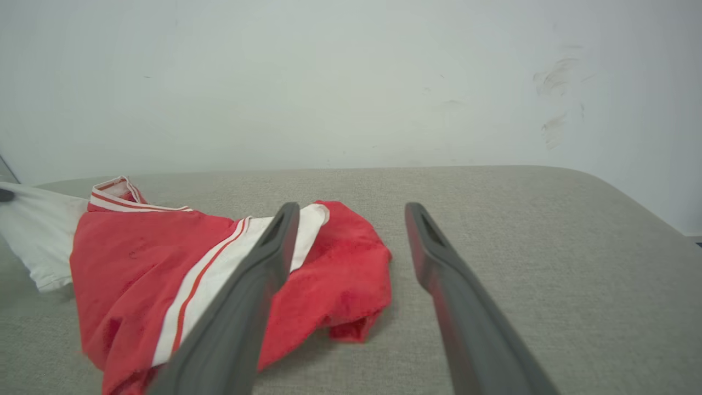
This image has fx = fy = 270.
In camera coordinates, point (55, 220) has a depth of 25.8 cm.
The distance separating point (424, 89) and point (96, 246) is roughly 54.1 cm.
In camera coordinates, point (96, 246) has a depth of 22.5 cm.
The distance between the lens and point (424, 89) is 52.9 cm.
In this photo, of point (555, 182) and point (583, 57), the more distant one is point (583, 57).
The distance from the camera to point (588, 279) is 22.3 cm.
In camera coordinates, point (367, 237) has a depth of 23.7 cm.
